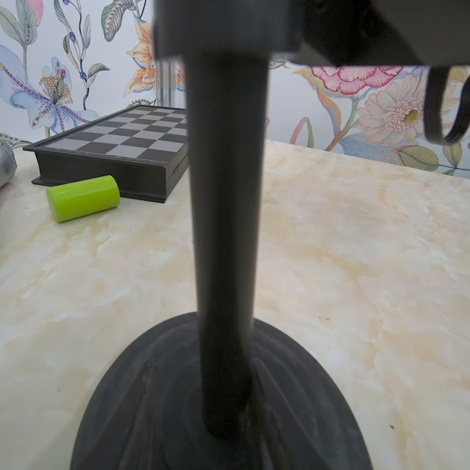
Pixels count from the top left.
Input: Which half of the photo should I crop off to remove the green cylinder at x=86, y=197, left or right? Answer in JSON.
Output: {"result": "left"}
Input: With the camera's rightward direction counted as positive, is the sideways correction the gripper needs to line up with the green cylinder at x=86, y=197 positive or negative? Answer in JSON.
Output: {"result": "negative"}
